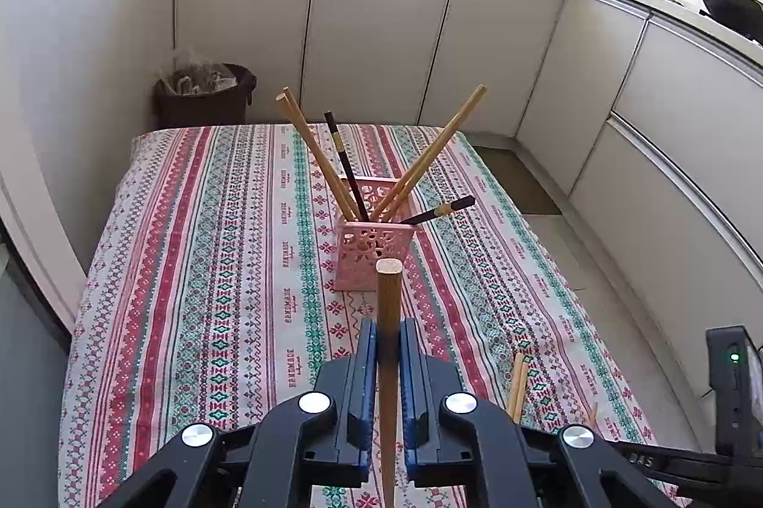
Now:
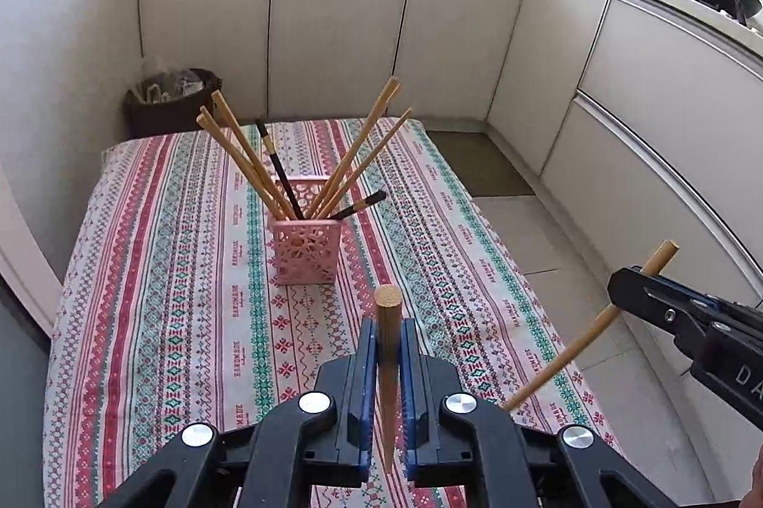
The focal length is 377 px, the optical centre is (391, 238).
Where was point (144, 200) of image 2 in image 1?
[181, 192]
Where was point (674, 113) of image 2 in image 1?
[707, 139]
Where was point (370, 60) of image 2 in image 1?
[406, 69]
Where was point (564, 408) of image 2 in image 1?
[617, 423]
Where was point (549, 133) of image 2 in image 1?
[580, 153]
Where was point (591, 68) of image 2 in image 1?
[626, 91]
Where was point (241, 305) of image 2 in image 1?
[294, 310]
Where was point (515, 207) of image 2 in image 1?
[545, 225]
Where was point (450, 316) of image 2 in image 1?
[511, 329]
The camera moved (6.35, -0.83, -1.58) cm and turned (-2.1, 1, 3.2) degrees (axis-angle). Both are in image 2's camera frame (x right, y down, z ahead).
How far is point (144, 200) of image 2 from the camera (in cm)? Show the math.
Match in image 1: (181, 192)
Lens distortion: too large to triangulate
Estimated depth: about 46.1 cm
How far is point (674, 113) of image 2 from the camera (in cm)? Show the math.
Match in image 1: (707, 139)
Lens distortion: too large to triangulate
Estimated depth: about 61.4 cm
